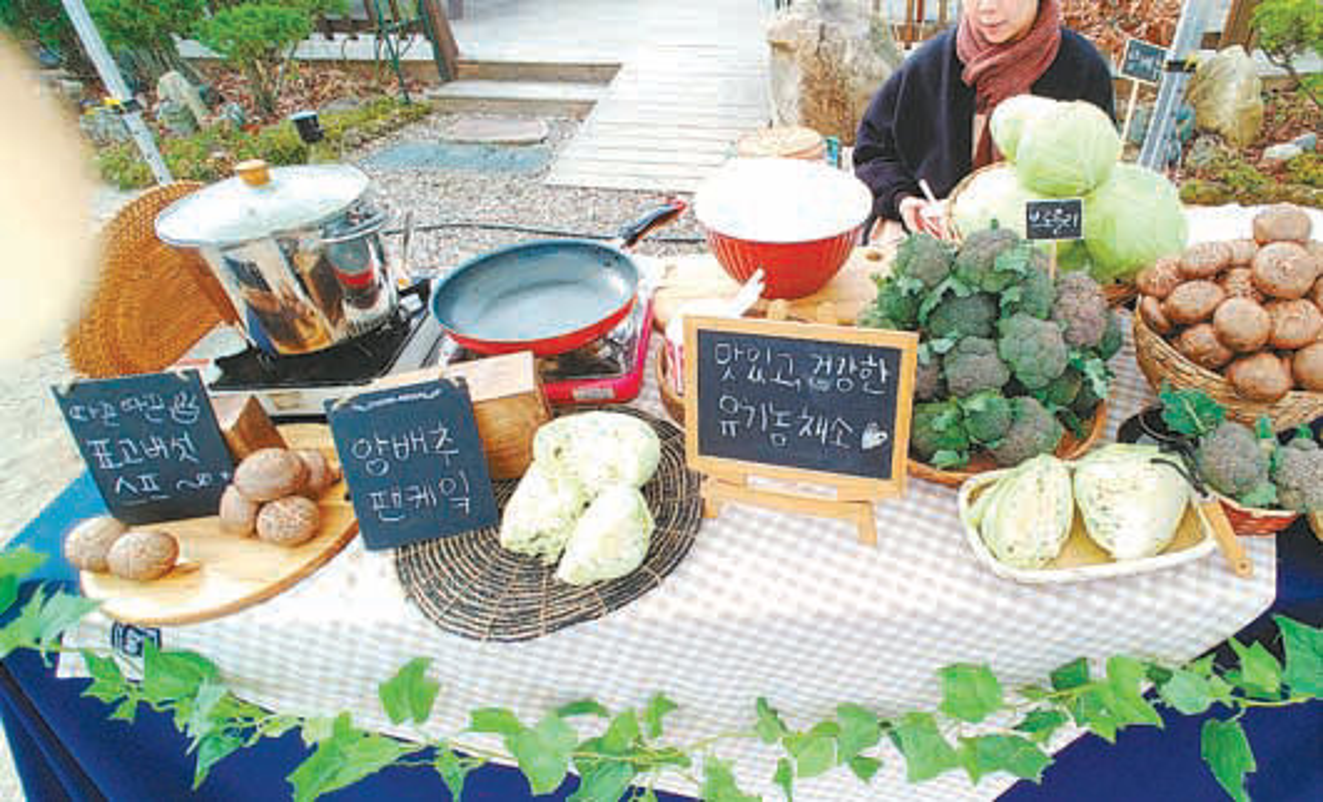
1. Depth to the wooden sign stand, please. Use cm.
About 100.0 cm.
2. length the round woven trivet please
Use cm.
35.7 cm or so.
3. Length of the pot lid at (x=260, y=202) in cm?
It's 28.4 cm long.
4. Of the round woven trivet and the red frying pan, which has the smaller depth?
The round woven trivet is in front.
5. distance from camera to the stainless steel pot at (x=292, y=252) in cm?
That's 110.3 cm.
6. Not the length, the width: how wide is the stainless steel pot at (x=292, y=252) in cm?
About 26.0 cm.
